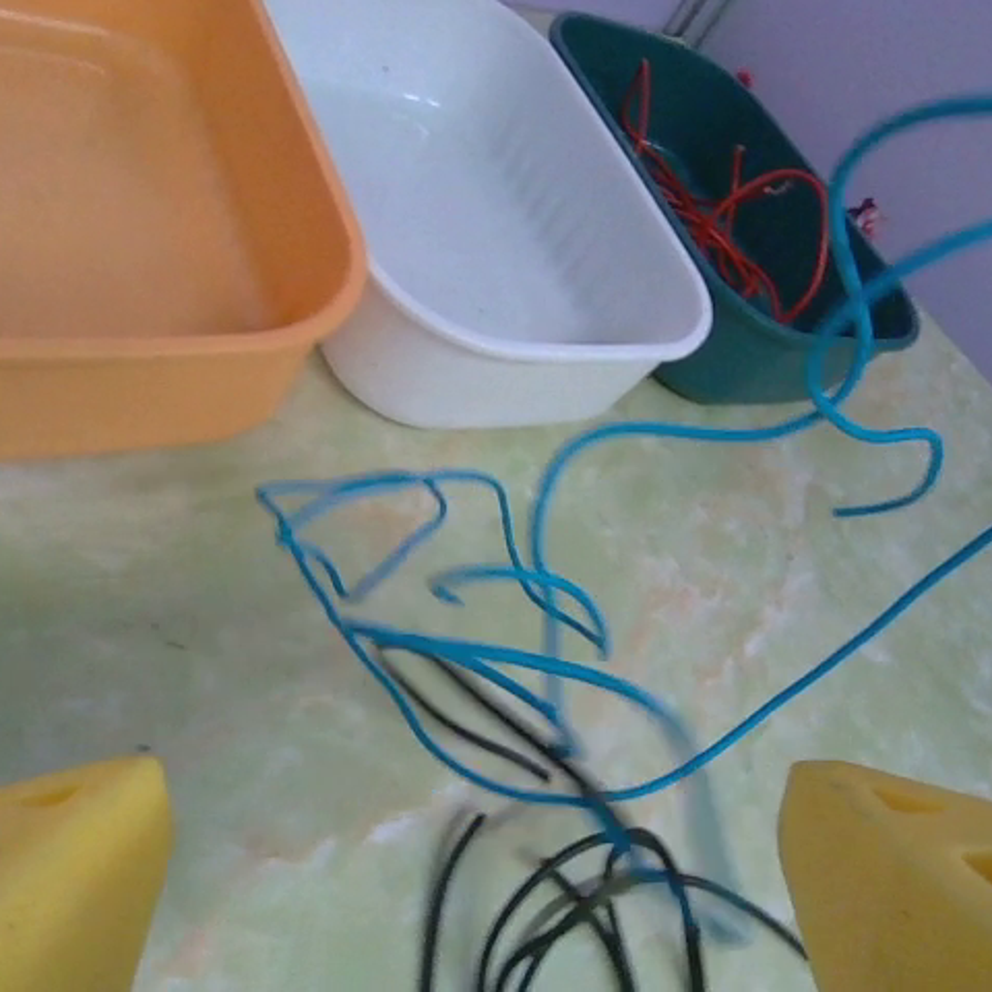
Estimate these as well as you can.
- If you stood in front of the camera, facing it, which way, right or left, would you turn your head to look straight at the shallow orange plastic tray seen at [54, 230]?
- Right
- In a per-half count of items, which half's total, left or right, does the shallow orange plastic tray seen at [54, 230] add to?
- Left
